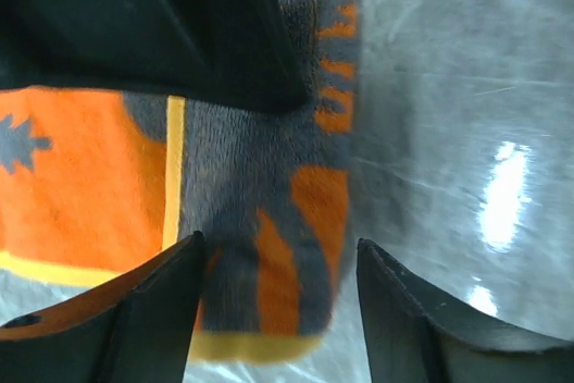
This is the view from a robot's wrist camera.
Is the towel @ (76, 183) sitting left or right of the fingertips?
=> left
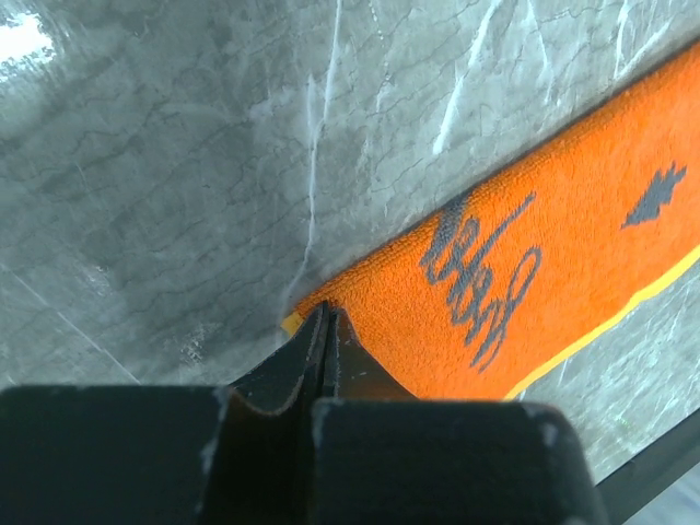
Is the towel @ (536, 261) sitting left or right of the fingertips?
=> right
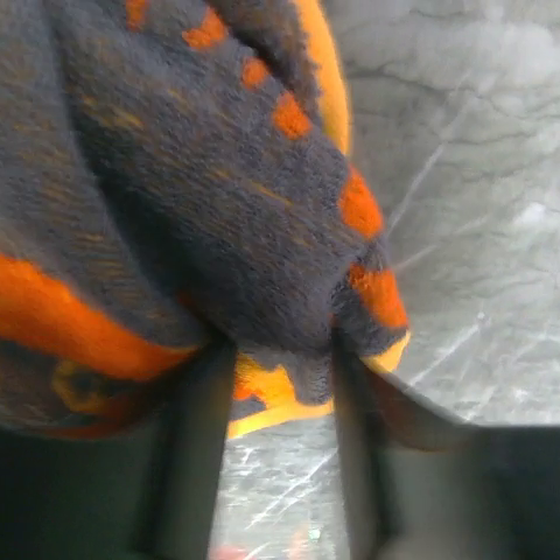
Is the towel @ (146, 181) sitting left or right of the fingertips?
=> left
